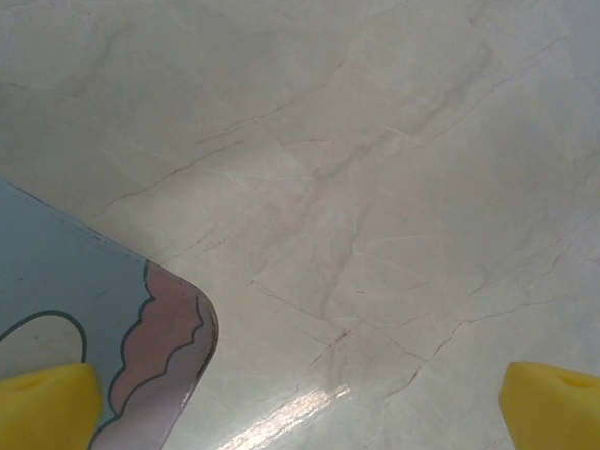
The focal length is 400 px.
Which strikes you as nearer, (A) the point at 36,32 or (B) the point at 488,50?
(A) the point at 36,32

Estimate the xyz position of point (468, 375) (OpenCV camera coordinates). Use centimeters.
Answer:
(10.3, 9.2, 24.4)

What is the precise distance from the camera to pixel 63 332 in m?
0.090

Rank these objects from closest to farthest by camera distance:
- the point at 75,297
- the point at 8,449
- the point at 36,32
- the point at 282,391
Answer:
the point at 8,449, the point at 75,297, the point at 36,32, the point at 282,391

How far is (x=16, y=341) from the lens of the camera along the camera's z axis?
0.087m

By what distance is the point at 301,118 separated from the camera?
201mm

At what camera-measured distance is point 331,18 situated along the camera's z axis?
8.29 inches

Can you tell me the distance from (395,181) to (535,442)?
0.521 feet

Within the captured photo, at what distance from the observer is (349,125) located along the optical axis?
0.213 meters

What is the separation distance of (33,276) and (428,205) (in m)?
0.199

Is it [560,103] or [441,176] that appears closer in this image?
[441,176]

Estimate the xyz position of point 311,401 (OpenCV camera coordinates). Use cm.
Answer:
(0.6, 8.8, 19.9)

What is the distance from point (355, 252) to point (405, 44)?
123 millimetres

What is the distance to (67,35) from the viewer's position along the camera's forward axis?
0.522 ft

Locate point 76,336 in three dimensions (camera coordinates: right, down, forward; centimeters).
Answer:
(-5.2, 2.6, 9.1)

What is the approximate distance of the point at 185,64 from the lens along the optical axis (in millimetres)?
178

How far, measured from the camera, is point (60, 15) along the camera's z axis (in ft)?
0.520

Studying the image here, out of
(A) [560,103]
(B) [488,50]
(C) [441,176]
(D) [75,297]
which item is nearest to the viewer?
(D) [75,297]

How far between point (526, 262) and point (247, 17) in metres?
0.229

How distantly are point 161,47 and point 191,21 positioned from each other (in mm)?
19

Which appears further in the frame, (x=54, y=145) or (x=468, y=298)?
(x=468, y=298)

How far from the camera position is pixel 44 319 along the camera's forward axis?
0.089m
